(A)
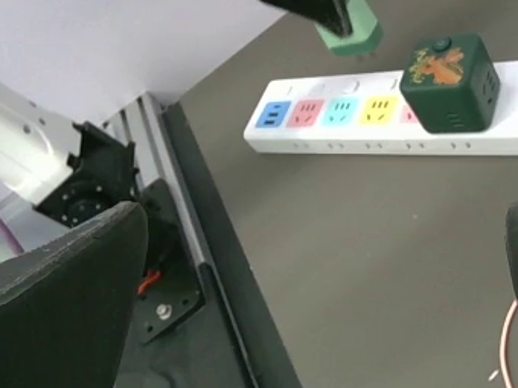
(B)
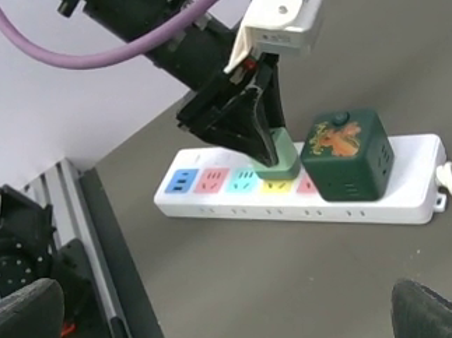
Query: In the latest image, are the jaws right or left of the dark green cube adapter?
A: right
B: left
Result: B
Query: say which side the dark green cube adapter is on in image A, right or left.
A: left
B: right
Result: B
